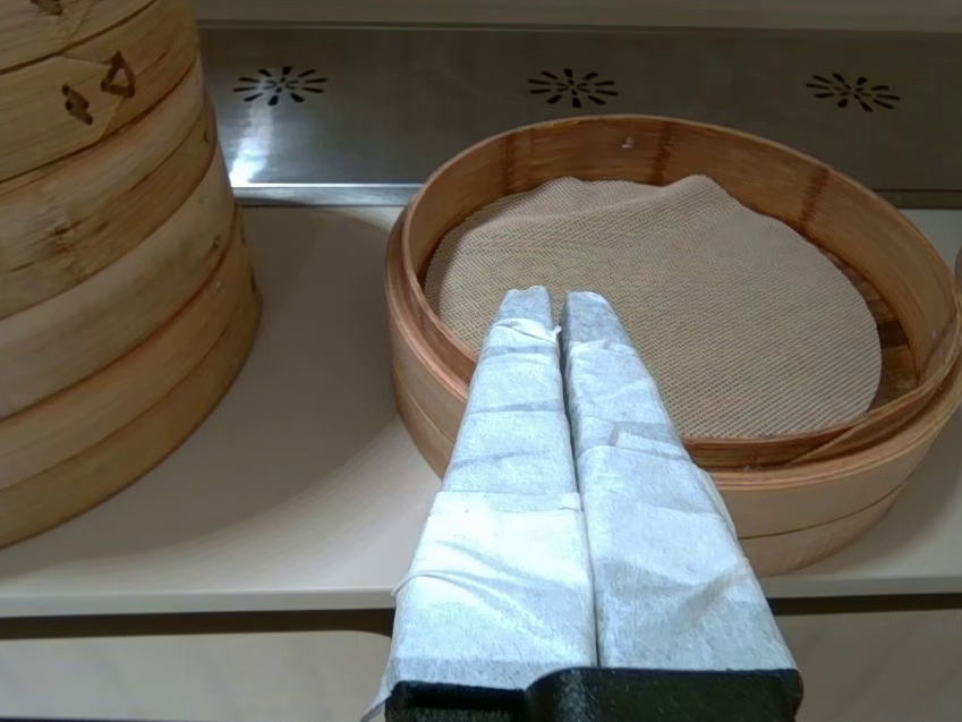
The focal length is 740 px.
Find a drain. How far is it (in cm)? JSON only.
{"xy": [275, 84], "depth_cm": 59.9}
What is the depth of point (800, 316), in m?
0.37
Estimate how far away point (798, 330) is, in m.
0.37
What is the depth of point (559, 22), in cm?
69.9
